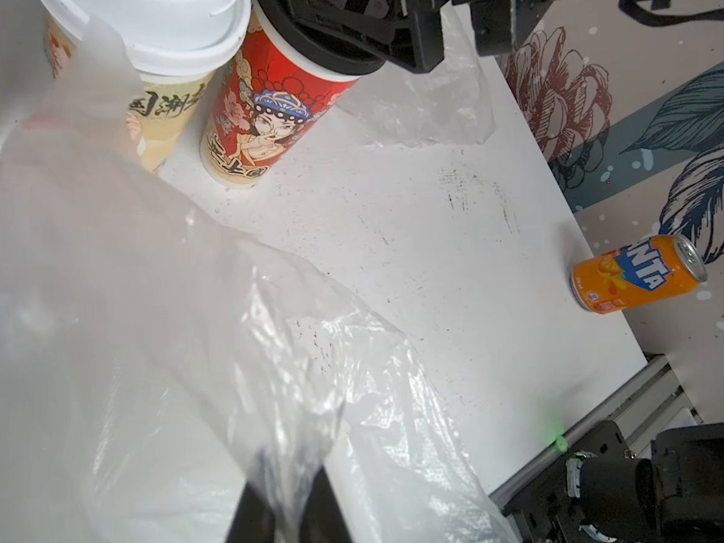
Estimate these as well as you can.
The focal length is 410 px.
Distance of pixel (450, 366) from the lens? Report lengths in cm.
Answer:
Pixel (450, 366) sits about 43.0 cm away.
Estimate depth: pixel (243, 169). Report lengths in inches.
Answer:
Around 12.2 in.
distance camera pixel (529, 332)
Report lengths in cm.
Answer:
Somewhere near 52.0 cm.
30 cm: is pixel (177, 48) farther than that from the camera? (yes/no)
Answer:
no
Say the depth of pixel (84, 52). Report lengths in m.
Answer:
Looks like 0.132 m.
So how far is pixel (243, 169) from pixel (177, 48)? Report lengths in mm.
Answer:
Estimated: 169 mm.
